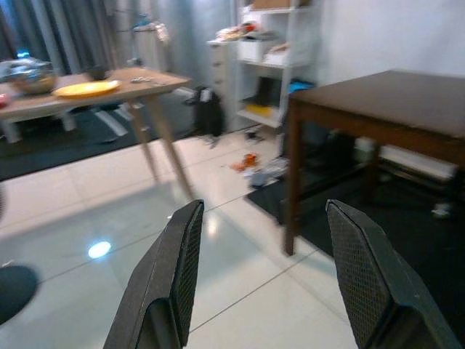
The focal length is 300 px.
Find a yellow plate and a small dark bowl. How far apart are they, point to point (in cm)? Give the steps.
Yellow plate: at (94, 89), depth ≈ 95.1 cm
Small dark bowl: at (97, 73), depth ≈ 112.0 cm
Difference in the image plane ≈ 12.8 cm
Depth difference = 112.0 − 95.1 = 16.9 cm
Straight-line distance = √(difference in the image plane² + depth difference²) = √(12.8² + 16.9²) = 21.2 cm
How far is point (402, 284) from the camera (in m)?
0.069
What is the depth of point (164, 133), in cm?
116.2
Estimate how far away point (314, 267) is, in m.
1.103
